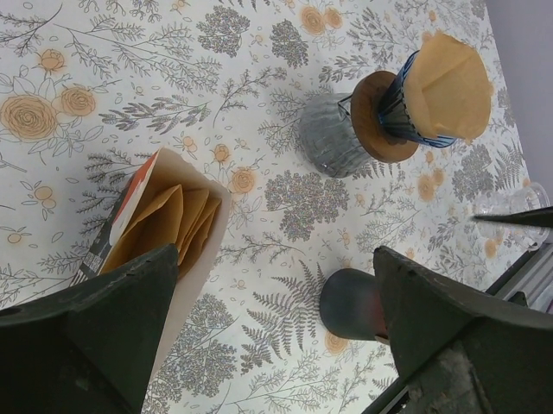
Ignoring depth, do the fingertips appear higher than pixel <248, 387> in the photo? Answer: yes
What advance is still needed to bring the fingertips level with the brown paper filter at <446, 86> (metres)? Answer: 0.234 m
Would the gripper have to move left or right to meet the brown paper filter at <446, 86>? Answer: right
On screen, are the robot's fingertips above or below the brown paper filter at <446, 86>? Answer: below
